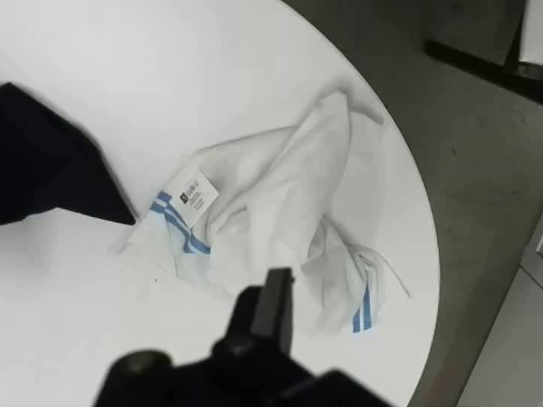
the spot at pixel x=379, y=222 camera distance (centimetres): 57.6
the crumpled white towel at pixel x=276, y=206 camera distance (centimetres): 48.7
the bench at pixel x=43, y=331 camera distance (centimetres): 61.4
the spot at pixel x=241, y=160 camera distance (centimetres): 54.0
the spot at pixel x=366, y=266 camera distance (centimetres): 57.7
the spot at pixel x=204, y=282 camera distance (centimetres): 58.0
